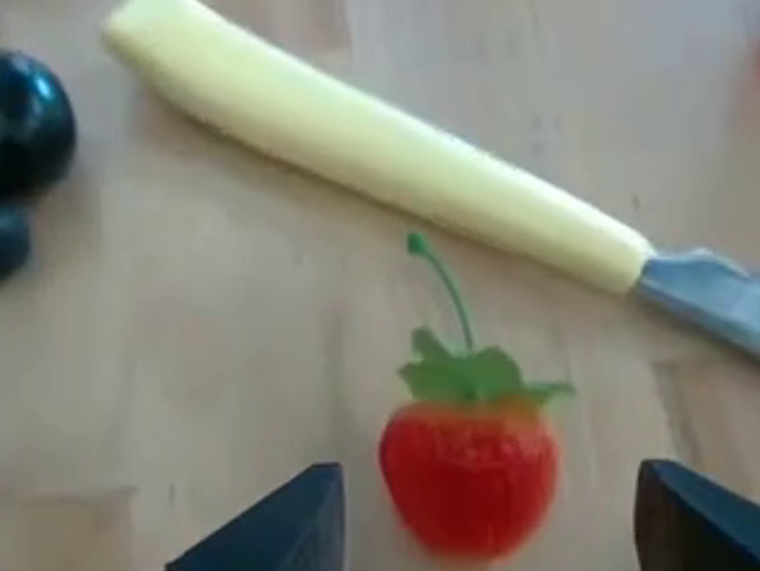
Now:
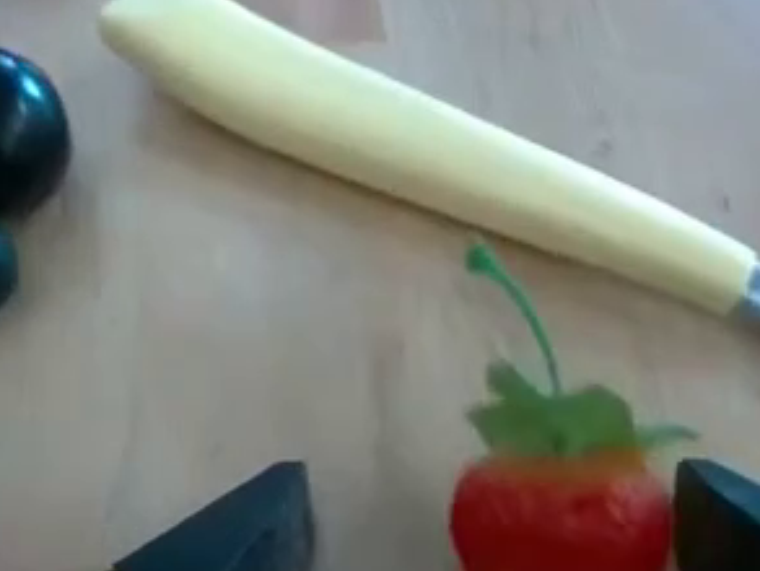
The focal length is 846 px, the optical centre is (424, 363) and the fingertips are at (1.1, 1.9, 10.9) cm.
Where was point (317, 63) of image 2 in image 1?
[289, 72]
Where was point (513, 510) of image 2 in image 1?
[428, 445]
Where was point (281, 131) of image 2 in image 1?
[255, 129]
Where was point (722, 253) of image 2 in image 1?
[623, 244]
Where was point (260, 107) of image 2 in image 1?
[238, 109]
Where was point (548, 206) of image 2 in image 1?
[480, 201]
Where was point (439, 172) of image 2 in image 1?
[388, 169]
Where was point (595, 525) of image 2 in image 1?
[490, 458]
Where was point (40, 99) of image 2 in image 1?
[51, 99]
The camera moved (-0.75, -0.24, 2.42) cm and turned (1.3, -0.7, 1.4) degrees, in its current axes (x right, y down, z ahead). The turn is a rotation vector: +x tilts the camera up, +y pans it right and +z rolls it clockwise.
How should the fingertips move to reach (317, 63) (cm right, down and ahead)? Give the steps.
In image 1: (289, 72)
Lens distortion: small
Without the rotation = (289, 72) rotated by (-1.3, 0.7, -1.4) degrees = (294, 97)
Disparity in y = 97 - 63 = 34 px
Pixels from centre = 97 - 363 = -266 px
Depth = (focal length * move down - pixels from centre * move ahead) / disparity = (846 * (-0.24) - (-266) * 2.42) / 34 = (-203.04 - (-643.72)) / 34 = 440.68 / 34 = 13.0 cm
Right of the camera = (x - centre x) * depth / focal length = (317 - 424) * 13.0 / 846 = -1.6 cm
Down from the camera = (y - centre y) * depth / focal length = (63 - 363) * 13.0 / 846 = -4.6 cm
From the fingertips = (right, down, depth) - fingertips = (-1.6, -4.6, 13.0) - (1.1, 1.9, 10.9) = (-2.7, -6.5, 2.1) cm
Between the fingers? no
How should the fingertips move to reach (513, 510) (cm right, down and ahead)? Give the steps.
In image 1: (428, 445)
Lens distortion: small
Without the rotation = (428, 445) rotated by (-1.3, 0.7, -1.4) degrees = (441, 464)
Disparity in x = 441 - 513 = -72 px
Pixels from centre = 441 - 424 = 17 px
Depth = (focal length * move right - pixels from centre * move ahead) / disparity = (846 * (-0.75) - 17 * 2.42) / (-72) = (-634.5 - 41.14) / (-72) = -675.64 / (-72) = 9.4 cm
Right of the camera = (x - centre x) * depth / focal length = (513 - 424) * 9.4 / 846 = 1.0 cm
Down from the camera = (y - centre y) * depth / focal length = (510 - 363) * 9.4 / 846 = 1.6 cm
From the fingertips = (right, down, depth) - fingertips = (1.0, 1.6, 9.4) - (1.1, 1.9, 10.9) = (-0.1, -0.3, -1.5) cm
Between the fingers? yes
